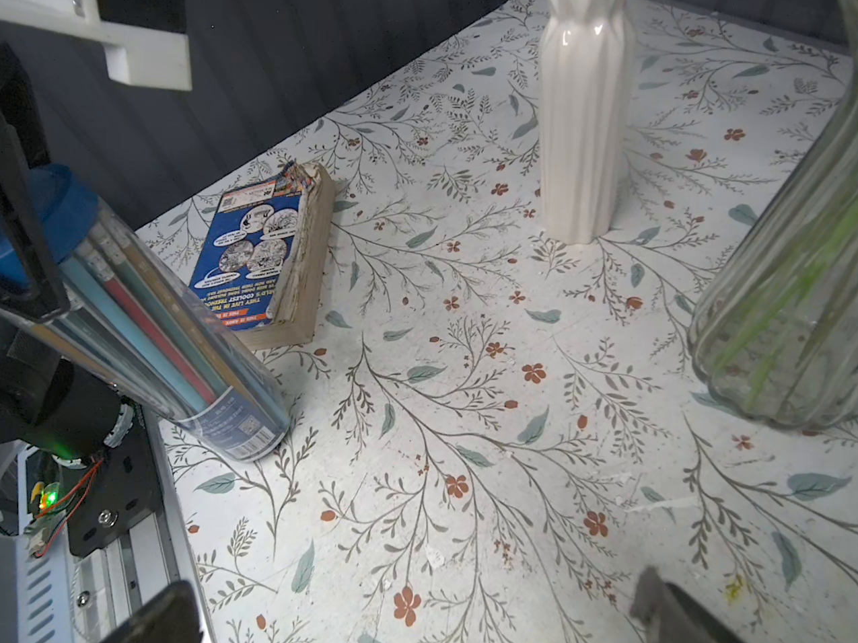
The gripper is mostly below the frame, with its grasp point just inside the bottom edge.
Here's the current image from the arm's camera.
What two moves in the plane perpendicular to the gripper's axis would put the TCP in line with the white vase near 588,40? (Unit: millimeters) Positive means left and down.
(-92, -121)
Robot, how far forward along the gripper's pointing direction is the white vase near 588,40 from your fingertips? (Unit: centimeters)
25.0
